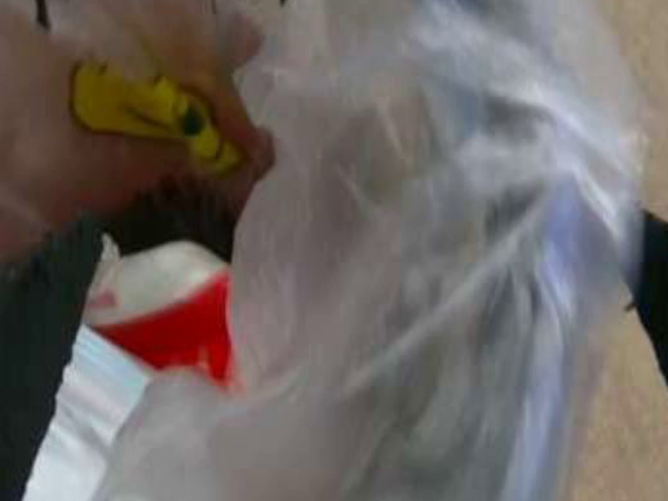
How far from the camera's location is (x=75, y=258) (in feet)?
0.353

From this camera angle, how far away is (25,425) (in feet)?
0.300

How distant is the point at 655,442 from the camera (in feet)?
1.673

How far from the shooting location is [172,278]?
0.933ft
